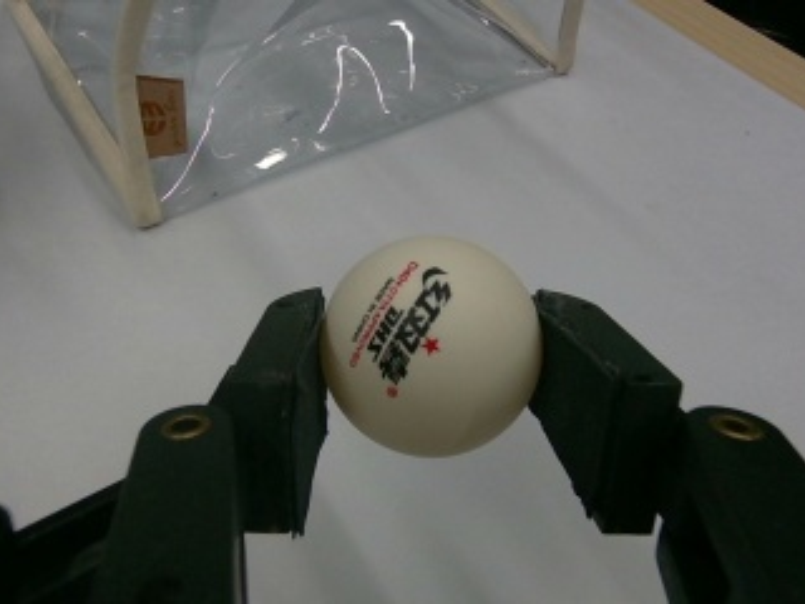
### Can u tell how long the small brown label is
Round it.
3 cm.

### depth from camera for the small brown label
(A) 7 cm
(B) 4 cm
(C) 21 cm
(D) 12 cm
C

